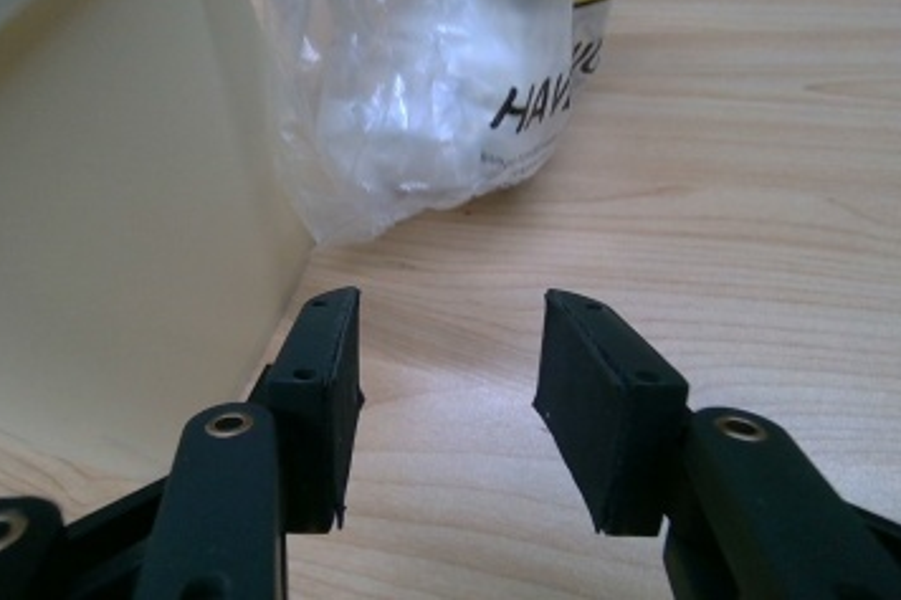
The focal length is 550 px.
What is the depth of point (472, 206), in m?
0.223
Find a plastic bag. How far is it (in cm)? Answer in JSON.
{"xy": [426, 79], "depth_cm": 16.0}
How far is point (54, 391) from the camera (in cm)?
13.5
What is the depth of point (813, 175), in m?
0.196
